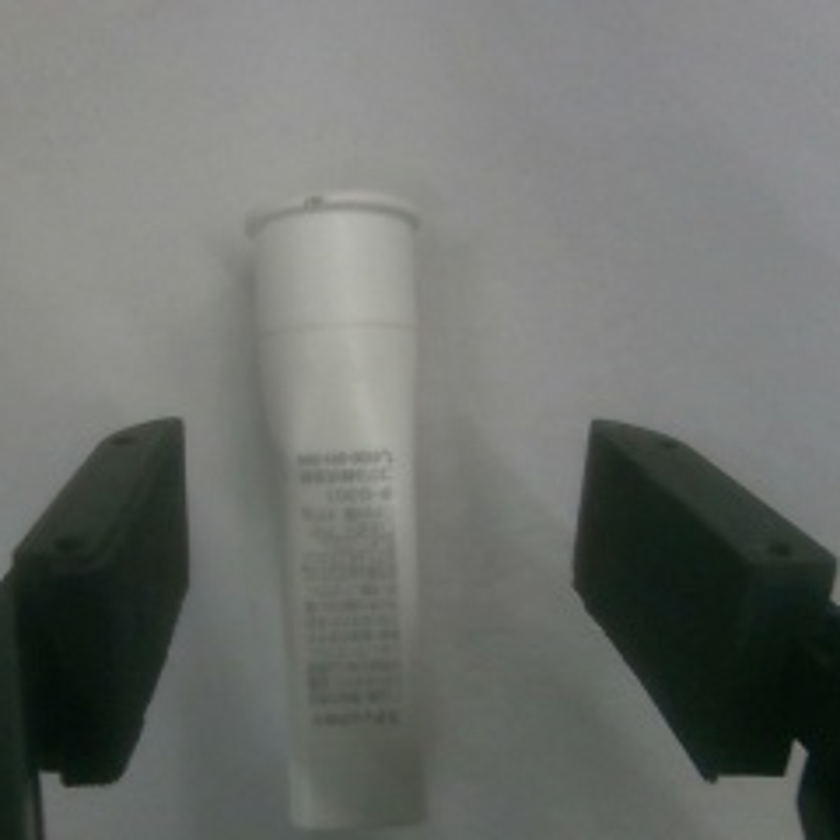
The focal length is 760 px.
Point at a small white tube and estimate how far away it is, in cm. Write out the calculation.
Position in the image: (337, 509)
Opposite edges: (280, 513), (413, 509)
Size in pixels = √((413 − 280)² + (513 − 509)²) = 133 px
Real size ≈ 1.9 cm
Depth = focal length × real size / size in pixels = 760 × 1.9 / 133 = 10.9 cm
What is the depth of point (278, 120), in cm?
13.7
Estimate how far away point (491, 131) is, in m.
0.137
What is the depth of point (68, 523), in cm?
7.2
